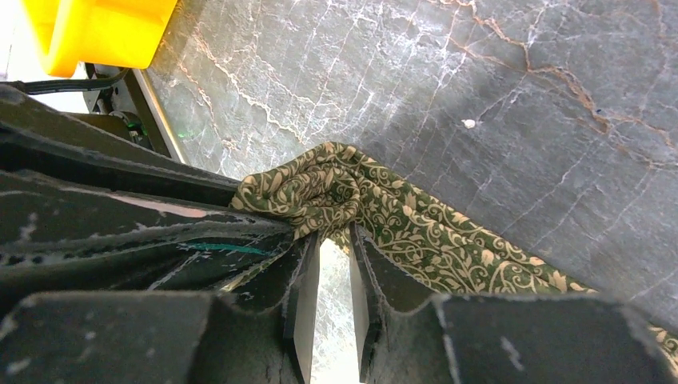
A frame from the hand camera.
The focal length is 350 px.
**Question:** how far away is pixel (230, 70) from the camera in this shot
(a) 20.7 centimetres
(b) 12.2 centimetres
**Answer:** (a) 20.7 centimetres

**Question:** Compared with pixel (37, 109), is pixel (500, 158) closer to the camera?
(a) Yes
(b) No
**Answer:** (b) No

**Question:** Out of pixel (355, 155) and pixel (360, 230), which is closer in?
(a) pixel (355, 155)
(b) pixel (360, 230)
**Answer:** (b) pixel (360, 230)

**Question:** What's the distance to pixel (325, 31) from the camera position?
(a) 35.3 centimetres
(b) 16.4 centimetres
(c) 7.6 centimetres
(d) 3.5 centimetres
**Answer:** (b) 16.4 centimetres

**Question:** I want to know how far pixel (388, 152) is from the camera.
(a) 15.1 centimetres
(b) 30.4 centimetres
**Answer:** (a) 15.1 centimetres

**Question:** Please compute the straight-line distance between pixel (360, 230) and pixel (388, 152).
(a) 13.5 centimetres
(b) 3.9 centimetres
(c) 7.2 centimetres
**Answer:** (b) 3.9 centimetres

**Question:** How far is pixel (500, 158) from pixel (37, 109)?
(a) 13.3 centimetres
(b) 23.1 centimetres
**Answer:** (a) 13.3 centimetres

